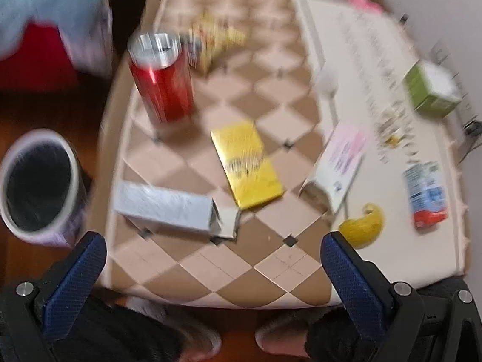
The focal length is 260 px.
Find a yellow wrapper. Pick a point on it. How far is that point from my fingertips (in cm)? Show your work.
Where the fingertips would meet: at (211, 224), depth ~ 13.1 cm
Yellow wrapper: at (253, 182), depth ~ 29.6 cm
Forward = object depth - fingertip depth = 29.6 - 13.1 = 16.5 cm
Right of the fingertips ~ 4.8 cm
Down from the fingertips ~ -0.5 cm
Distance = sqrt(forward**2 + right**2 + down**2) = sqrt(16.5**2 + 4.8**2 + (-0.5)**2) = 17.2 cm
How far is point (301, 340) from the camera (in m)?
0.430
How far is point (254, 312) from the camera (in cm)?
61.6
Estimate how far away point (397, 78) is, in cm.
37.6
